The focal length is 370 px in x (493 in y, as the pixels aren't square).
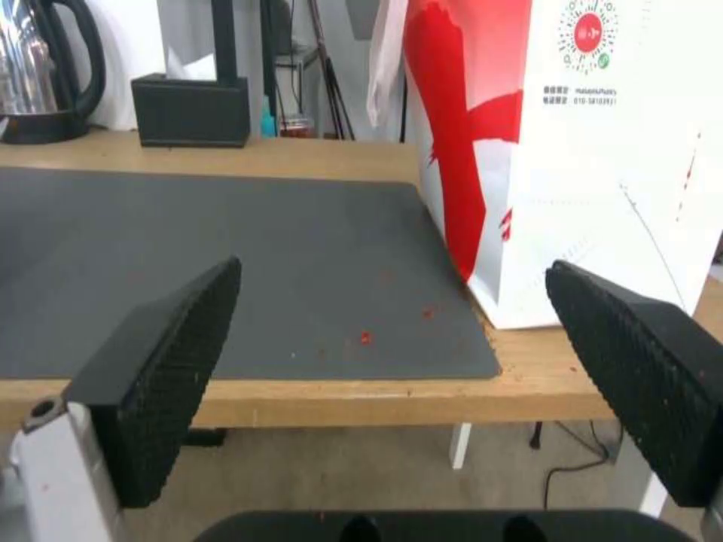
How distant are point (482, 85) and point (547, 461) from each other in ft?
4.349

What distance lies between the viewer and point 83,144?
69.8 centimetres

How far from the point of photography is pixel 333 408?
25.4cm

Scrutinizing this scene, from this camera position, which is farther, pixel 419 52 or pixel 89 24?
pixel 89 24

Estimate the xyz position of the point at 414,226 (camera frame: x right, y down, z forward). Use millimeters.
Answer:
(68, -42, 486)

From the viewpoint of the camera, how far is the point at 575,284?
0.106m

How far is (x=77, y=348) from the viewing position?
29.4cm

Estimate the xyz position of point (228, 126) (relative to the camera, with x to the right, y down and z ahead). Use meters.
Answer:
(-0.274, -0.216, 0.731)

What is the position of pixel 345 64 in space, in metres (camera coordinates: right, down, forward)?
(-0.139, -1.137, 2.689)

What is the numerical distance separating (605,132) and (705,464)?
0.246 meters

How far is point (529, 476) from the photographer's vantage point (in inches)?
48.88

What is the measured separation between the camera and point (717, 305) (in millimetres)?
371

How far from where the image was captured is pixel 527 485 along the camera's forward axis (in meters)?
1.217

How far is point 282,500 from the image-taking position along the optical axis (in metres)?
1.079

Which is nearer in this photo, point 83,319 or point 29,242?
point 83,319

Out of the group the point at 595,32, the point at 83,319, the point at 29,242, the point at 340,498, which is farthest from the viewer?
the point at 340,498

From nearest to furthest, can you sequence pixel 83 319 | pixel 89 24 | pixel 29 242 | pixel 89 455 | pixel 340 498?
pixel 89 455 → pixel 83 319 → pixel 29 242 → pixel 89 24 → pixel 340 498

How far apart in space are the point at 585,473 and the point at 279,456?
3.509 feet

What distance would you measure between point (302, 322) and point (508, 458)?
121.9cm

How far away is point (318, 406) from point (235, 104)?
607mm

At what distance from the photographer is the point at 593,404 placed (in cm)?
26.5

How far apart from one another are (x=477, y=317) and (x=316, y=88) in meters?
2.436

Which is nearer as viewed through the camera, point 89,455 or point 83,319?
point 89,455
